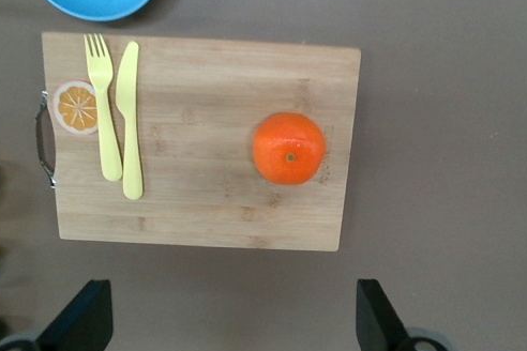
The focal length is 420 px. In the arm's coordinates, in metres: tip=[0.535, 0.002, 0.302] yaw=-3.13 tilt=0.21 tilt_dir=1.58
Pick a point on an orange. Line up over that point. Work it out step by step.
Orange: at (290, 146)
Spot straight below the gripper: (251, 109)
Offset right in the image ≈ 0.038 m
Offset up in the image ≈ -0.022 m
Image right, in the arm's axes = (cos(yaw), sin(yaw)) = (cos(-3.13), sin(-3.13)) = (-1.000, -0.012)
Image up, in the arm's axes = (-sin(yaw), cos(yaw)) = (0.012, -1.000)
Move = offset right × image right + offset up × image up = 0.038 × (-1.000, -0.012) + (-0.022) × (0.012, -1.000) = (-0.038, 0.022) m
Goal = tip + move = (0.535, 0.002) + (-0.038, 0.022) = (0.497, 0.024) m
Distance to move = √((-0.038)² + 0.022²) = 0.044 m
Lined up to begin with (within 0.02 m)? 0.044 ≥ 0.02, so no
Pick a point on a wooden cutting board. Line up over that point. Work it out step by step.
Wooden cutting board: at (207, 92)
Spot straight below the gripper: (251, 109)
Offset right in the image ≈ -0.046 m
Offset up in the image ≈ 0.020 m
Image right, in the arm's axes = (cos(yaw), sin(yaw)) = (cos(-3.13), sin(-3.13)) = (-1.000, -0.012)
Image up, in the arm's axes = (-sin(yaw), cos(yaw)) = (0.012, -1.000)
Move = offset right × image right + offset up × image up = -0.046 × (-1.000, -0.012) + 0.020 × (0.012, -1.000) = (0.046, -0.019) m
Goal = tip + move = (0.535, 0.002) + (0.046, -0.019) = (0.581, -0.017) m
Distance to move = √(0.046² + (-0.019)²) = 0.050 m
Lined up to begin with (within 0.02 m)? 0.050 ≥ 0.02, so no
